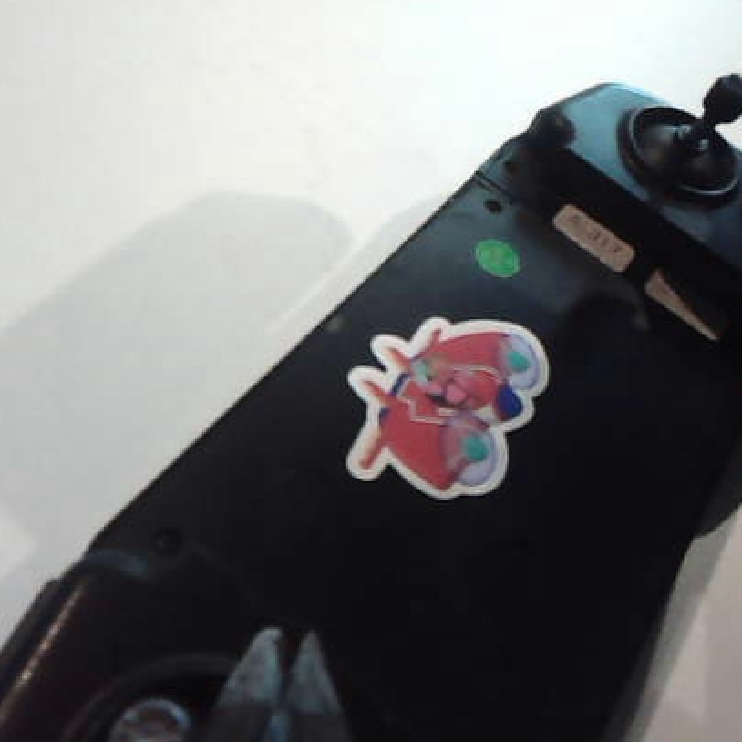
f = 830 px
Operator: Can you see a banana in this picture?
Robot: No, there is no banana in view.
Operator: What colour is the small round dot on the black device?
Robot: The small round dot is green.
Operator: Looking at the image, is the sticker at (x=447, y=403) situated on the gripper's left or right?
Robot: right
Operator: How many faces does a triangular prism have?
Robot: A triangular prism has five faces.
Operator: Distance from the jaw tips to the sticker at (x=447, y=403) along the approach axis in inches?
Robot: 2.4
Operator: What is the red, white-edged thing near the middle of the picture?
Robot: A cartoon character sticker
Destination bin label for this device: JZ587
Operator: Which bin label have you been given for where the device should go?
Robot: The device should go to the bin labelled JZ587.
